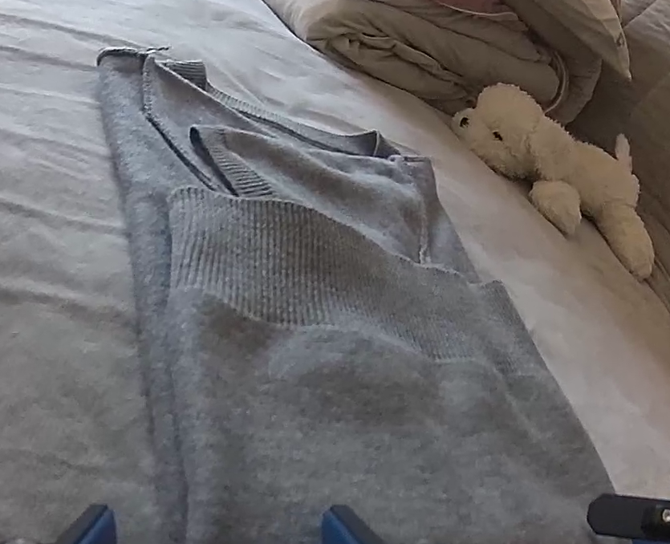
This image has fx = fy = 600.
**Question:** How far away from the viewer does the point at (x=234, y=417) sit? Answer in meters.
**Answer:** 0.177

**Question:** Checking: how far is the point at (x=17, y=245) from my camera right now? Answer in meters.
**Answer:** 0.205

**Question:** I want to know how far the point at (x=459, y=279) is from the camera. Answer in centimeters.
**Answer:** 34.1

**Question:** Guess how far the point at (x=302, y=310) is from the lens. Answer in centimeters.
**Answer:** 23.9

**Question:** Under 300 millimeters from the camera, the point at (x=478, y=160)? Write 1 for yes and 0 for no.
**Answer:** 0

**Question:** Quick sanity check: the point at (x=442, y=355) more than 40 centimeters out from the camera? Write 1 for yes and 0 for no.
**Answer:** 0

